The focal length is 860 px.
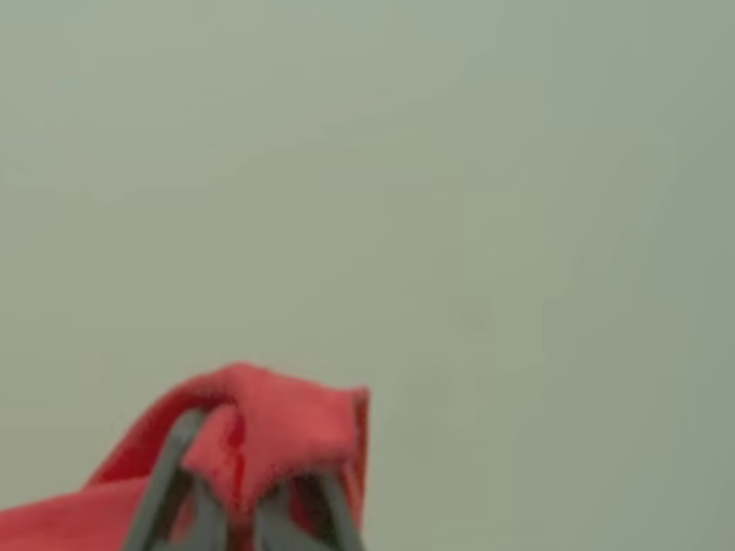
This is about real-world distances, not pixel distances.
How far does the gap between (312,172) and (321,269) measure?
6.4 cm

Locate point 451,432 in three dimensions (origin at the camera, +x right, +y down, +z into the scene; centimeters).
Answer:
(5.5, 10.4, 57.9)

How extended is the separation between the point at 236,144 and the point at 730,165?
32.7cm

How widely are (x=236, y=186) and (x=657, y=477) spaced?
34.0 centimetres

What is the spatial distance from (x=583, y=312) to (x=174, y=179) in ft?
0.933

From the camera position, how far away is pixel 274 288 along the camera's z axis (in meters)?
0.568

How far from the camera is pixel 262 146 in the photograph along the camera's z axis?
574 mm

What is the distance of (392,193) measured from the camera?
0.585 metres

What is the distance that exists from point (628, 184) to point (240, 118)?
26.0cm

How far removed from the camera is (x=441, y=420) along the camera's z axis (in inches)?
22.77

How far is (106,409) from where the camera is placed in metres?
0.541

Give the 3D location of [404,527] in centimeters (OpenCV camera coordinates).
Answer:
(2.5, 16.7, 56.7)

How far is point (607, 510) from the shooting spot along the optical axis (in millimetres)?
591

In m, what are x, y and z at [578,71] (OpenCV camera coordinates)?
(0.135, -0.132, 0.612)

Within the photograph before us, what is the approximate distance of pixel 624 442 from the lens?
0.597 metres

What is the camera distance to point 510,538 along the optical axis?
1.900 feet

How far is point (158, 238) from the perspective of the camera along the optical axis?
55.8cm

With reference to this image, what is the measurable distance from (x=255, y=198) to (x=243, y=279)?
5.5 centimetres
